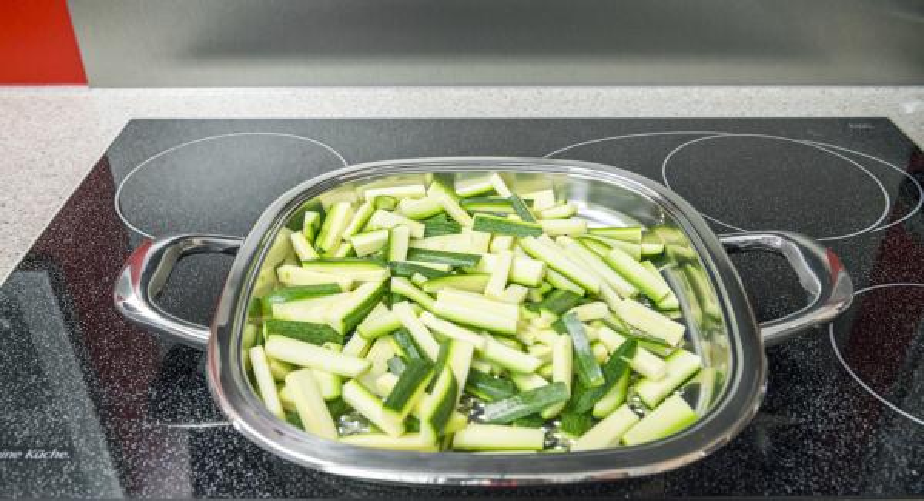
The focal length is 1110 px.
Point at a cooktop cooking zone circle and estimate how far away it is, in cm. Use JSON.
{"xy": [773, 151], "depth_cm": 85.1}
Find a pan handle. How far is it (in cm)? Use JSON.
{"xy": [154, 279], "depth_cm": 60.5}
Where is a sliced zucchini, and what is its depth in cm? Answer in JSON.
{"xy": [314, 356], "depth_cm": 58.0}
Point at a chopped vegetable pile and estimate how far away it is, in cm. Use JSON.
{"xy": [470, 326], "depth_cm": 59.8}
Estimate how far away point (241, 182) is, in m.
0.807
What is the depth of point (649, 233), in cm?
70.0
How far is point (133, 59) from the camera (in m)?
0.953
